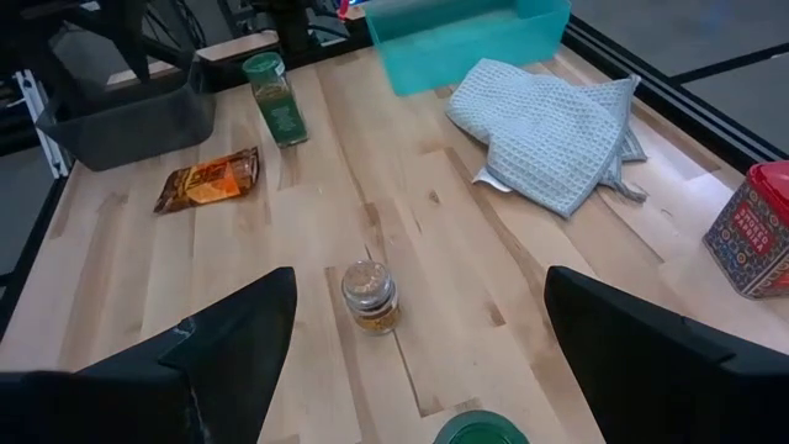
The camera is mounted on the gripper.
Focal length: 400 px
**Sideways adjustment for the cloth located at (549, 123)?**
Right: 156 mm.

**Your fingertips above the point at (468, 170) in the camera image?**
No.

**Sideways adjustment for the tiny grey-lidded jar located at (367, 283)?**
Left: 30 mm.

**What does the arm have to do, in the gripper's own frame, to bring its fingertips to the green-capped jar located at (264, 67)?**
Left: 156 mm, up: 59 mm, forward: 379 mm.

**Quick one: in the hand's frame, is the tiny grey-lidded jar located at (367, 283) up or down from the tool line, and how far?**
Down: 92 mm.

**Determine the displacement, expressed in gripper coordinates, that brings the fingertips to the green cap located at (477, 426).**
Right: 27 mm, down: 93 mm, forward: 38 mm.

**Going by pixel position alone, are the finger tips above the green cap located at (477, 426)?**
Yes.

